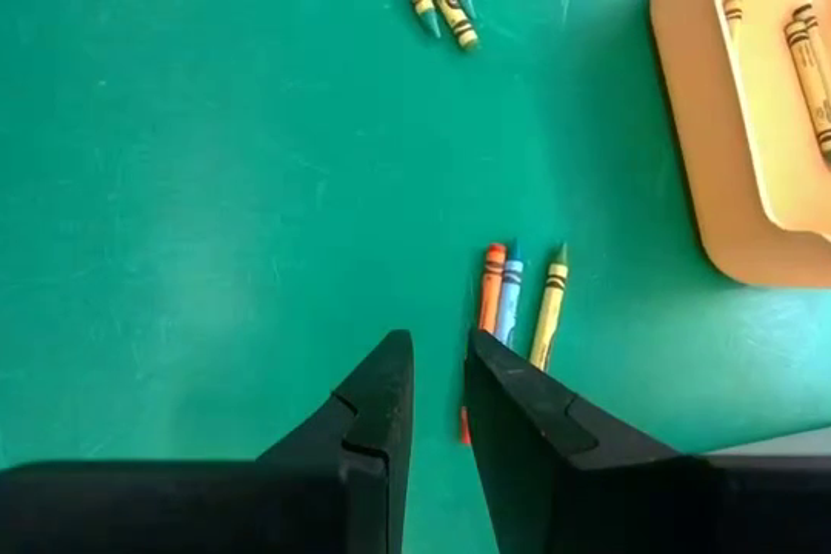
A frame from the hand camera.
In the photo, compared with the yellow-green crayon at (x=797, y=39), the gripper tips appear lower.
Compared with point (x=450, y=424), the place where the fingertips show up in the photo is higher.
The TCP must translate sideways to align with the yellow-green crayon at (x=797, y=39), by 22.0 centimetres right.
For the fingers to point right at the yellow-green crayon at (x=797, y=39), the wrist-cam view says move up.
